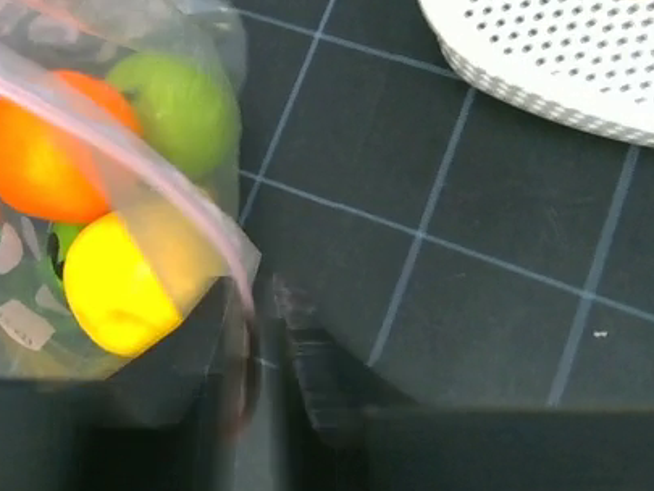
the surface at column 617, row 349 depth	38.8cm
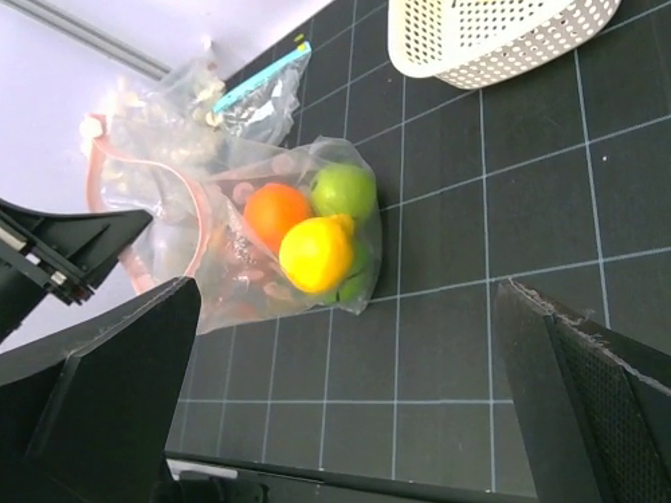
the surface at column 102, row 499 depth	9.4cm
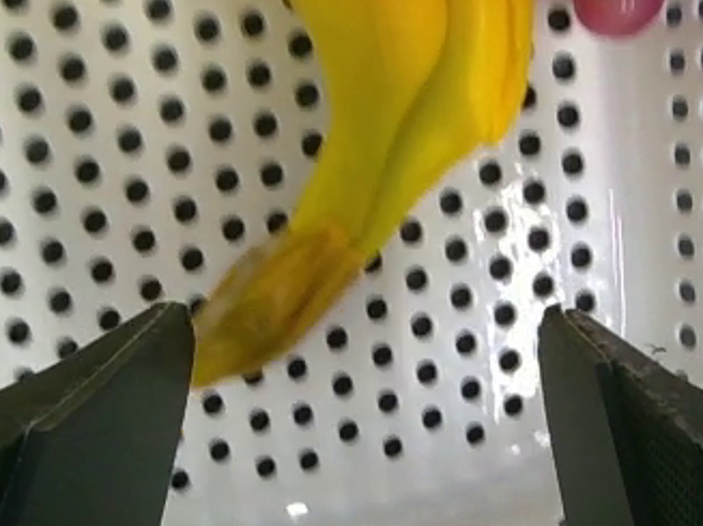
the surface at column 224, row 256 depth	20.2cm
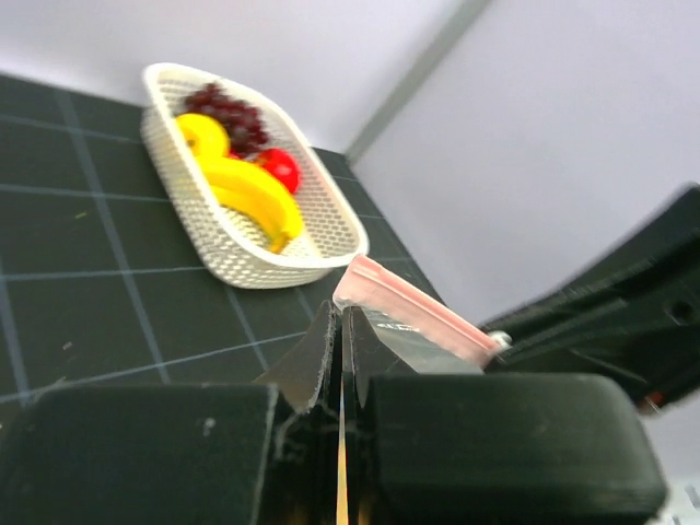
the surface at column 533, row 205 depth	76.8cm
